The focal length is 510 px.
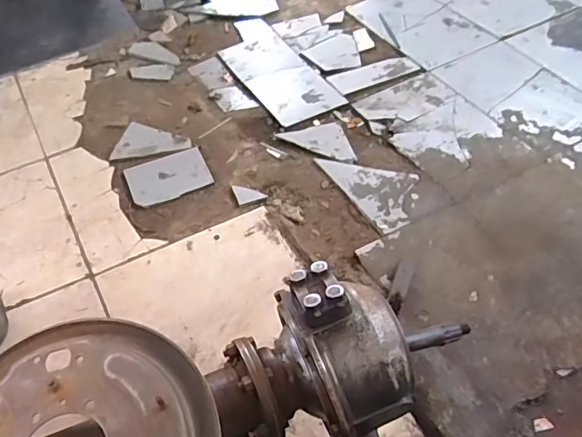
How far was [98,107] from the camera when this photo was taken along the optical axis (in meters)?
1.330

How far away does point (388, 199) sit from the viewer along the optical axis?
1135 millimetres

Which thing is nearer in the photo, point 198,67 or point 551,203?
point 551,203

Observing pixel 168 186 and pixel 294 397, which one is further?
pixel 168 186

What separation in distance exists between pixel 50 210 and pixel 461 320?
0.884 metres

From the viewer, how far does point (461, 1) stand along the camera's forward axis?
162.1cm

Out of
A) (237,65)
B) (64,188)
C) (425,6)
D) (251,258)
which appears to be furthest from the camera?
(425,6)

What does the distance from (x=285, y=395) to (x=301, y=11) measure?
1.324 metres

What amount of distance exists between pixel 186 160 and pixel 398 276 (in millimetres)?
561

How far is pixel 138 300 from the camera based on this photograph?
977mm

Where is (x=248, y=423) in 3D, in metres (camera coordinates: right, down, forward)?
(-0.046, 0.219, 0.524)

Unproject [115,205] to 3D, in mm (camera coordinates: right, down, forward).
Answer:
(-399, -28, 1134)

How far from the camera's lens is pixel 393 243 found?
1.054 m

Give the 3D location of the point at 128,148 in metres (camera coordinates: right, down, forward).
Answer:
(-0.399, -0.166, 1.241)

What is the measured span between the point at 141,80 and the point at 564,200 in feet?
3.480

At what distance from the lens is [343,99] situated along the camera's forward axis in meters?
1.344

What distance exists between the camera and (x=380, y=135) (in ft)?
4.204

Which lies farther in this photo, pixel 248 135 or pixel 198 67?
pixel 198 67

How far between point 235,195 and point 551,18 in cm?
103.8

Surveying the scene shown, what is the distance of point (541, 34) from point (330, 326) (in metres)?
1.300

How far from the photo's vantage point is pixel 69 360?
51.8 centimetres

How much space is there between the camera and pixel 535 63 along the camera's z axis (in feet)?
4.668

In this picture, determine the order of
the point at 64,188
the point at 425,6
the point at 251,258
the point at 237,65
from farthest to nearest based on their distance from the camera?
the point at 425,6 > the point at 237,65 > the point at 64,188 > the point at 251,258
